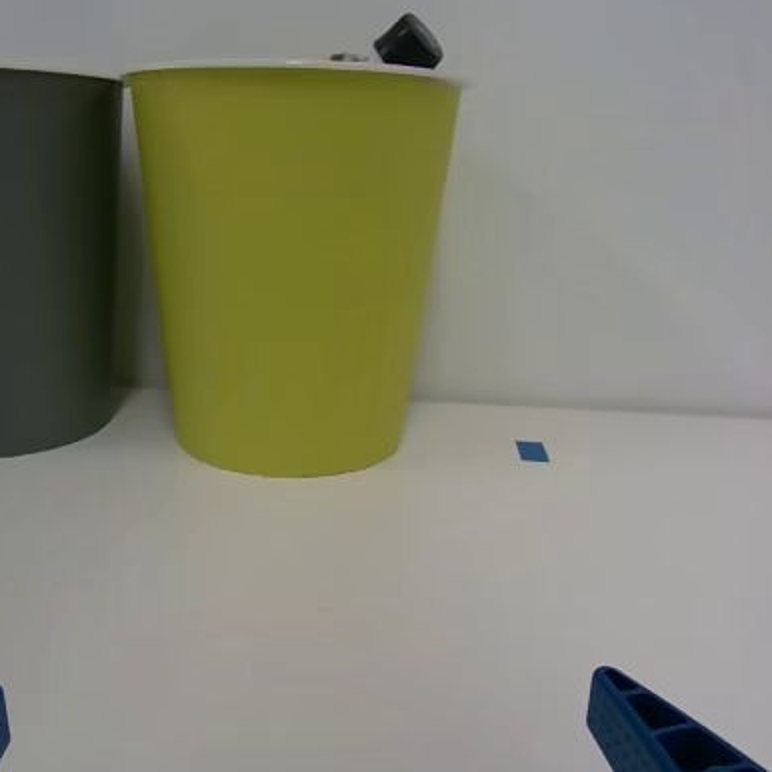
(1) Give me the width of the black cap @ [411, 41], please.
Solution: Around 2.5cm
